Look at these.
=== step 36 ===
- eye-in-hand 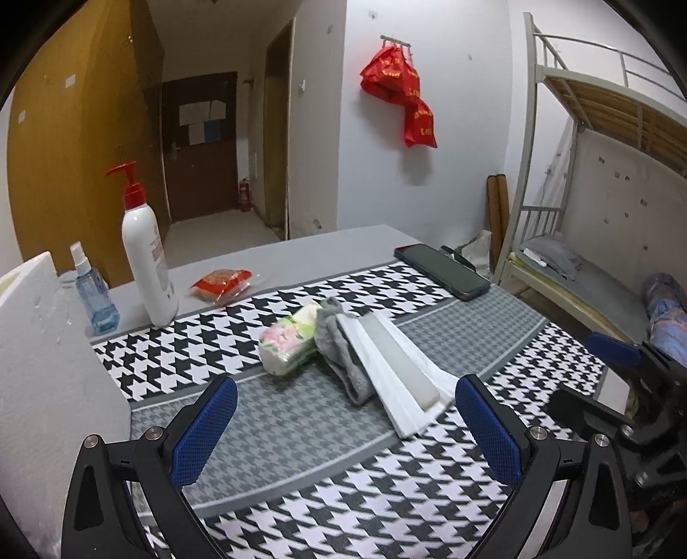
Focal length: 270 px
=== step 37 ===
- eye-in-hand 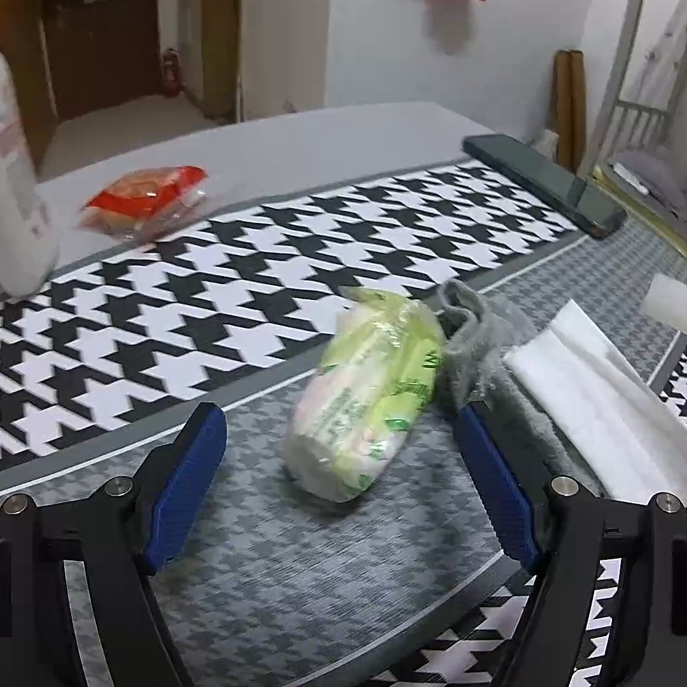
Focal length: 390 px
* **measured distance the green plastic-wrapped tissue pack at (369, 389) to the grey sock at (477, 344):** 4.6 cm
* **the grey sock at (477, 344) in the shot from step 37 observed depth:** 13.7 cm
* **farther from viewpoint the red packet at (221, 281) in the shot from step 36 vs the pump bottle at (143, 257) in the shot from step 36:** the red packet
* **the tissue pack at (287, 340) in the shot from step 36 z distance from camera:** 21.6 cm
